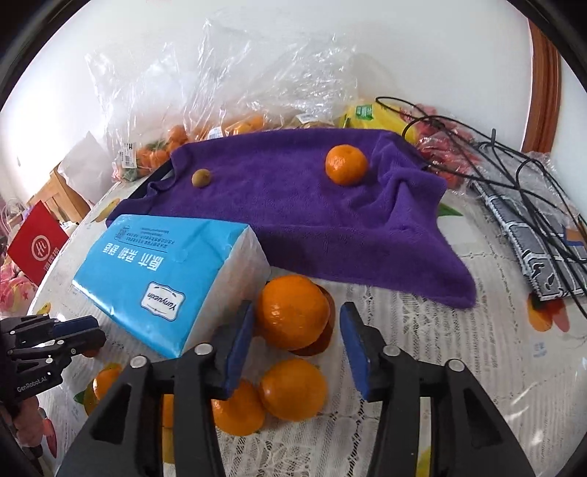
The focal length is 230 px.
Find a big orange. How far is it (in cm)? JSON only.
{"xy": [292, 312], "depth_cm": 10.7}
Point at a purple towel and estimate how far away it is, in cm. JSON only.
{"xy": [374, 232], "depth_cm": 13.7}
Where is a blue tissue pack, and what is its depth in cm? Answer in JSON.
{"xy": [170, 279], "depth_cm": 10.3}
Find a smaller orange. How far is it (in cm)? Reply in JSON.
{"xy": [239, 414], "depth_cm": 8.6}
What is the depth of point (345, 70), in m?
0.246
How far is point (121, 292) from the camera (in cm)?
10.2
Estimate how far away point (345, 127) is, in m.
0.272
